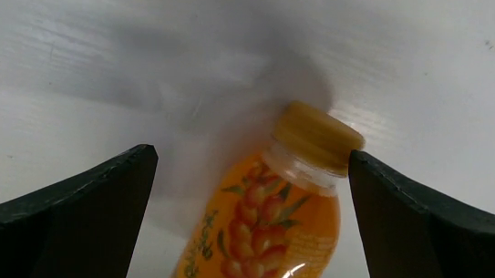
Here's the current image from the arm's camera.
What's the camera depth reading for the bottle at x=259, y=249 (centimeters)? Roughly is fine. Just the number.
15
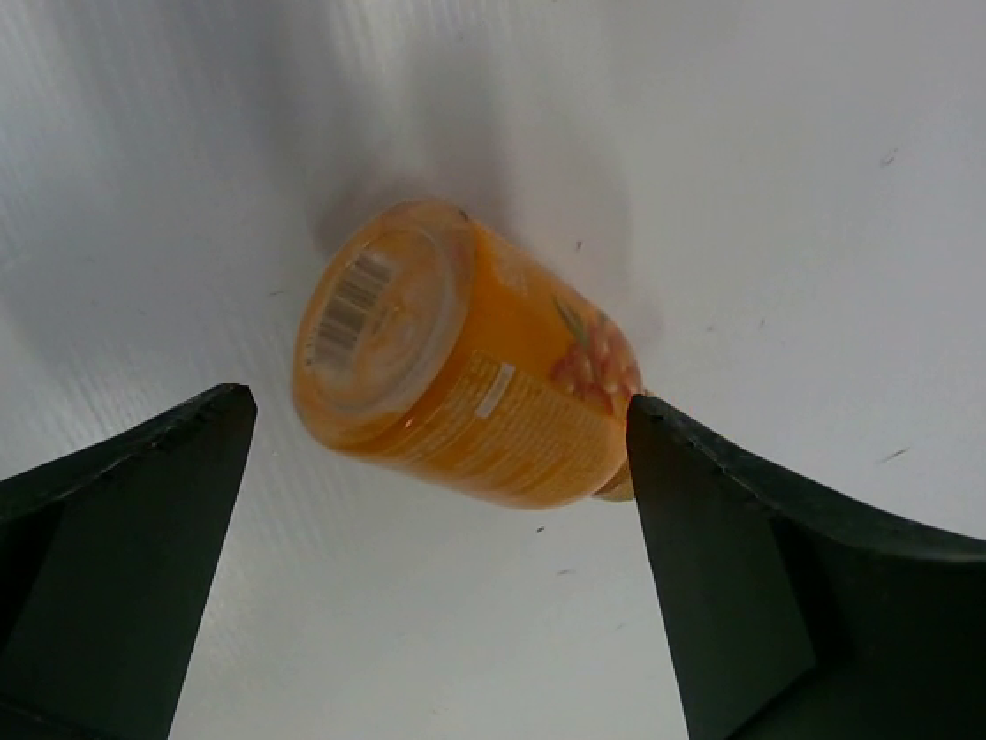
What's the camera depth reading for the orange bottle at x=453, y=366 (centimeters)? Roughly is fine. Just the number.
14
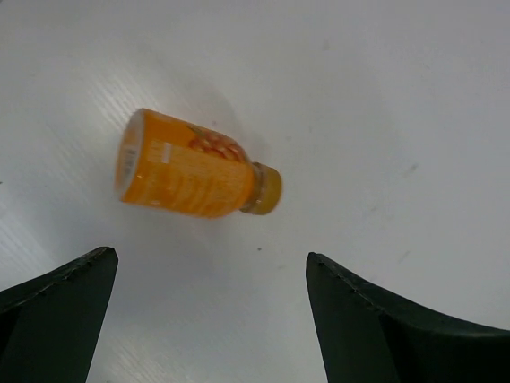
What's the camera depth reading for the bottle at x=180, y=166 (centimeters)? Roughly is fine. Just the number.
21
